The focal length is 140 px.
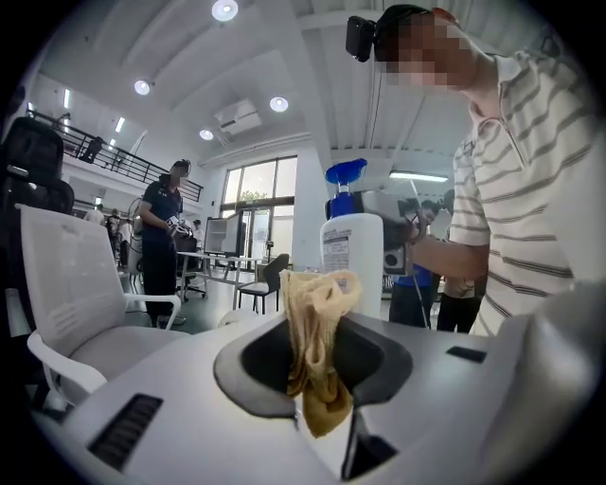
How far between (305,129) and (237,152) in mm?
2715

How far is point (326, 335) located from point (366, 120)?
238.5 cm

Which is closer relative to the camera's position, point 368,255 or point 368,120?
point 368,255

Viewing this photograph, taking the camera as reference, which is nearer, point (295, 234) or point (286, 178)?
point (295, 234)

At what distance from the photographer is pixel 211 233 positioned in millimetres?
1638

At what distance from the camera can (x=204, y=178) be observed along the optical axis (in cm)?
526.7

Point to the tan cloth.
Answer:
[317,350]

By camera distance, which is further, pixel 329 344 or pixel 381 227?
pixel 381 227

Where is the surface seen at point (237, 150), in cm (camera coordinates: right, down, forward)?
(-255.6, -346.3, 455.4)

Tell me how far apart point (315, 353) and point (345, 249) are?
0.077 m

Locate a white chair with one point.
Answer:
[76,284]

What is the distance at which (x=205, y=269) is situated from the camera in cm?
199.3

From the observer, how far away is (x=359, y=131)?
1722 millimetres

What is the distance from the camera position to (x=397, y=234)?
171 mm

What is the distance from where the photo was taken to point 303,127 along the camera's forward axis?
4107 mm

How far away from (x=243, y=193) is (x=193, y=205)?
85.26 inches

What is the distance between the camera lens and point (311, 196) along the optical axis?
4.243 meters

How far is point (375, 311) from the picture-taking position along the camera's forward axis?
101 mm

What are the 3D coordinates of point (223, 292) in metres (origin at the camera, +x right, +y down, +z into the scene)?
(-1.492, 0.922, 2.351)
